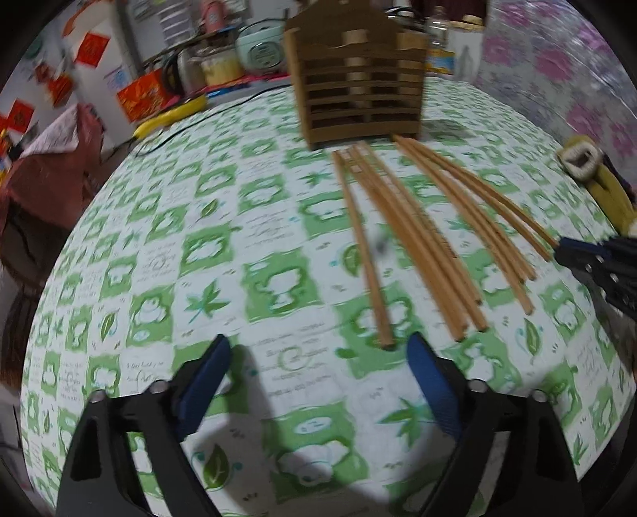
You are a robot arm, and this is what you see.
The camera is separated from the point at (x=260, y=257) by 0.156 meters.
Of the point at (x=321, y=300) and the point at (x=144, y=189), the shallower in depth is the point at (x=321, y=300).
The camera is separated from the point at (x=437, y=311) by 0.125 meters.
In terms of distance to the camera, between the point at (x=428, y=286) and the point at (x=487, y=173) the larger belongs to the point at (x=487, y=173).
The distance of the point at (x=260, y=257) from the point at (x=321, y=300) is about 0.051 meters.
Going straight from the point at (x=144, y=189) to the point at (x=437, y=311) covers 0.340 meters.
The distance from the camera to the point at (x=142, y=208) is 0.214 meters.
